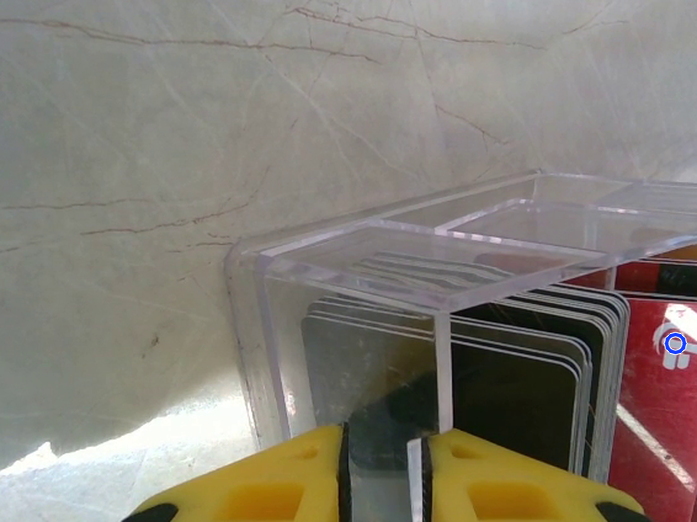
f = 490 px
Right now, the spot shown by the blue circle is 0.060 m from the gripper tips.
